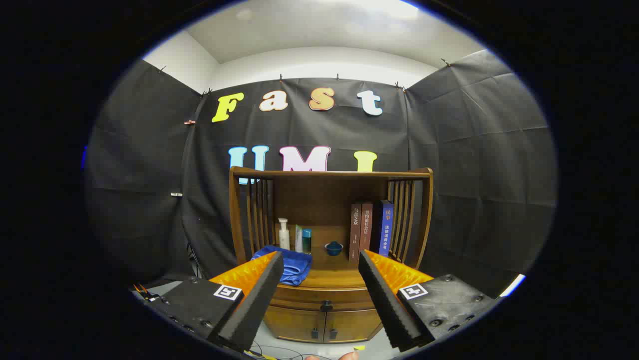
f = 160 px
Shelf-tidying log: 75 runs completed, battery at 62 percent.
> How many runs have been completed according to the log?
75 runs
> Along the viewing direction, how far away is the point near (322,300)? Measure in centimeters. Tell me briefly.
Roughly 38 cm from the viewpoint.
> Along the viewing direction, how far away is the small blue bowl near (333,247)? Measure in centimeters. Answer in a sentence.
I'd say 61 cm.
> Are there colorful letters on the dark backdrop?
Yes, there are colorful letters on the dark backdrop.
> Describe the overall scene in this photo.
A two-fingered gripper points toward a wooden cabinet with an open shelf that holds books, a pump bottle, a blue cloth and a few other small items. Black fabric hangs around the area, with colorful letters behind the cabinet. The view is round, with dark edges, as if taken through a fisheye lens.
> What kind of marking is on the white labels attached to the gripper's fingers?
Black-and-white square tag patterns
